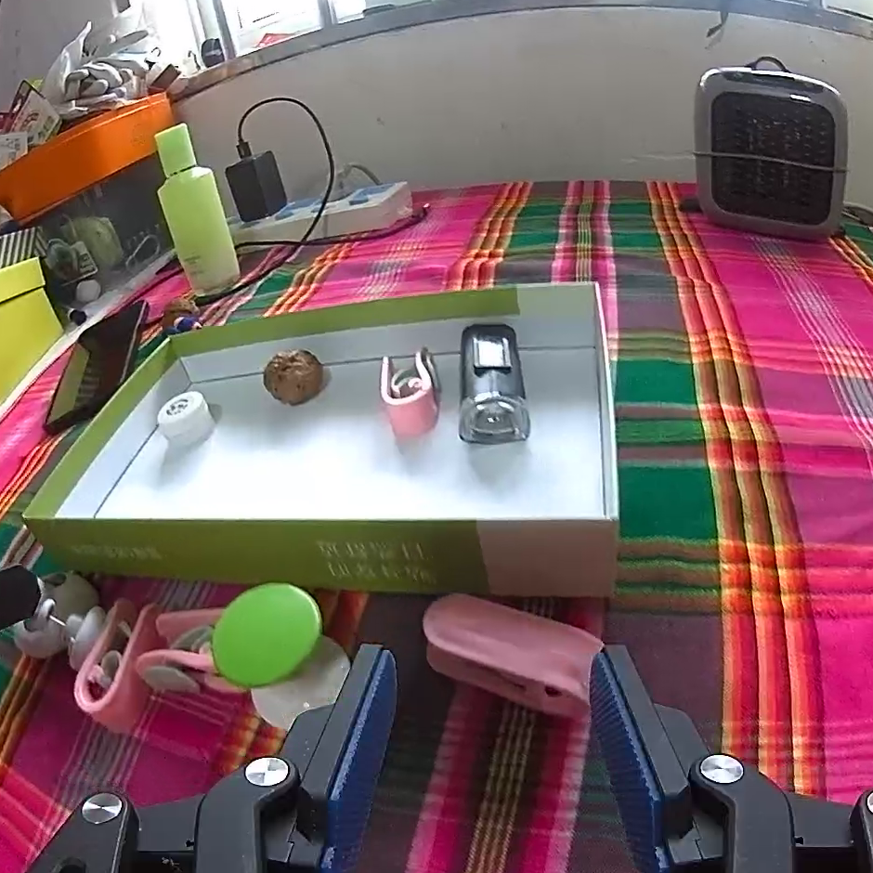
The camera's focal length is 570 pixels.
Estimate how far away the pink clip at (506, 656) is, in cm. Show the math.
Real size ≈ 2.4 cm
Endpoints: (495, 695), (521, 610)
Size in pixels = √((521 - 495)² + (695 - 610)²) = 89 px
Distance from the camera = focal length · real size / size in pixels = 570 · 2.4 / 89 = 15.4 cm
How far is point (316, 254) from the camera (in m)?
0.435
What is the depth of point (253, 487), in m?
0.230
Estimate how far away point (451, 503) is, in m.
0.207
